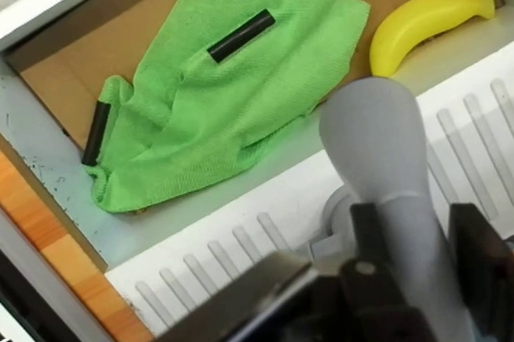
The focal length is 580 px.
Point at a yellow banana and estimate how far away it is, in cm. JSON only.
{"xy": [438, 10], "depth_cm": 39.9}
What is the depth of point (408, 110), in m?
0.201
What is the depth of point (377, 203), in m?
0.173
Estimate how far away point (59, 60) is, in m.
0.402
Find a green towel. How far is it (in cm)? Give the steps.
Position in the image: (201, 112)
Opposite edges: (164, 23), (277, 135)
Size in the image = √((277 - 164)² + (135 - 23)²) = 159 px
True size ≈ 11.1 cm
Depth = focal length · true size / size in the image = 580 · 11.1 / 159 = 40.5 cm
